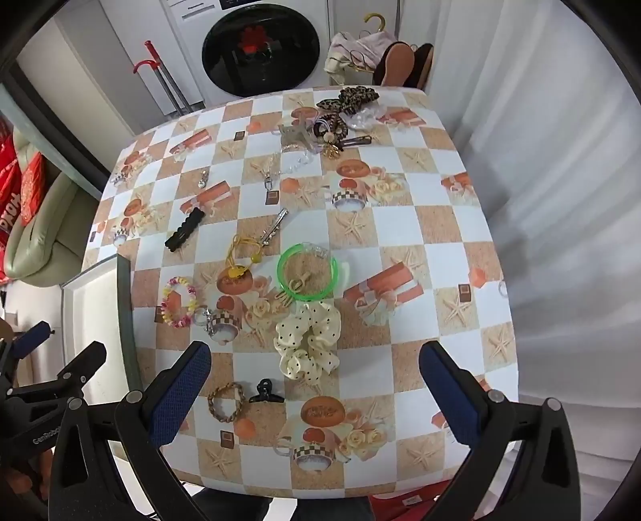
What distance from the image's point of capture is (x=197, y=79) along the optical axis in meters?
0.75

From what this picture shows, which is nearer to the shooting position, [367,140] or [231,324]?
[231,324]

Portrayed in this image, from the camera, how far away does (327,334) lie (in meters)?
0.27

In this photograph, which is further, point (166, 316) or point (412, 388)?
point (166, 316)

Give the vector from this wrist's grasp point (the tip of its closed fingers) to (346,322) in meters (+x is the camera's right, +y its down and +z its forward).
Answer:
(0.038, 0.024, 0.170)

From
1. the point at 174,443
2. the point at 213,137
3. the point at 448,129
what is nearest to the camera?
the point at 174,443

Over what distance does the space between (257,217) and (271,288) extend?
0.364ft

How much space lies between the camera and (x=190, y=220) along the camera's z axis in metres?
0.36

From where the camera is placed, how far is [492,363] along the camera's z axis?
0.848 feet

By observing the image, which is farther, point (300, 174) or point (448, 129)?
point (448, 129)

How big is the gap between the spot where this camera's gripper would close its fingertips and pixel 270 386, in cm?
18.2

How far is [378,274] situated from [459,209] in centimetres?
18.1

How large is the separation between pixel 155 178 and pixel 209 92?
31.61 inches

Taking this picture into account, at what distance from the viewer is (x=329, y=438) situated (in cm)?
25.4

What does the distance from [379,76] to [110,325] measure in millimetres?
995

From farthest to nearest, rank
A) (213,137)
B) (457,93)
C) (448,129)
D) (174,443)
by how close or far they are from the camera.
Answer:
(448,129), (457,93), (213,137), (174,443)

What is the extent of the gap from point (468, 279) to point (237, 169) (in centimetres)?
40.8

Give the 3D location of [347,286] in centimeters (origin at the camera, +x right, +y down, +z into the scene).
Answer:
(4.2, 1.7, 31.3)

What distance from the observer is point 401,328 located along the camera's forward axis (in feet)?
0.96

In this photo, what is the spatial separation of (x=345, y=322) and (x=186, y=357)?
23.1cm

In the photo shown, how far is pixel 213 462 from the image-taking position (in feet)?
0.80

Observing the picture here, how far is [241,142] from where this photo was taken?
0.41 metres

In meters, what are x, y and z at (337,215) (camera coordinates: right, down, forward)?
(0.032, -0.082, 0.344)

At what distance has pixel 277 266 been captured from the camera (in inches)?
12.78

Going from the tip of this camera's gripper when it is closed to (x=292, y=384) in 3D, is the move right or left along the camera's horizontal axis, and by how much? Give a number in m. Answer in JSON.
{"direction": "left", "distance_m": 0.028}

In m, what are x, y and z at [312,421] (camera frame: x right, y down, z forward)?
(-0.003, 0.180, 0.264)

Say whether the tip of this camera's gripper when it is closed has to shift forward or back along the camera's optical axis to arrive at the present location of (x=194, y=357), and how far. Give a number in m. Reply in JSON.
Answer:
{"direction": "back", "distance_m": 0.038}
